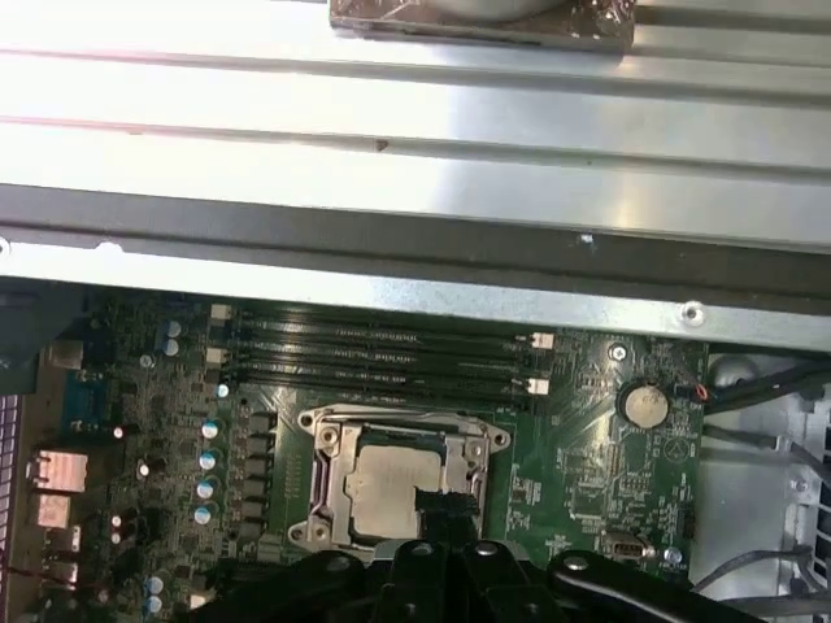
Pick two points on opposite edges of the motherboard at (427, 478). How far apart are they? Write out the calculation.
Real size ≈ 30.0 cm
Opposite edges: (50, 451), (692, 497)
Size in the image = √((692 - 50)² + (497 - 451)²) = 644 px
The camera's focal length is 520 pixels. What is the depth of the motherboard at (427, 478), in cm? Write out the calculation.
Distance = focal length × real size / size in the image = 520 × 30.0 / 644 = 24.2 cm
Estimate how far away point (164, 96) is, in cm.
27.5
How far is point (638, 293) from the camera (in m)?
0.10
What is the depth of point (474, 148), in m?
0.28
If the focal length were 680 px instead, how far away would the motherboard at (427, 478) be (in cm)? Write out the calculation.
Distance = focal length × real size / size in the image = 680 × 30.0 / 644 = 31.7 cm
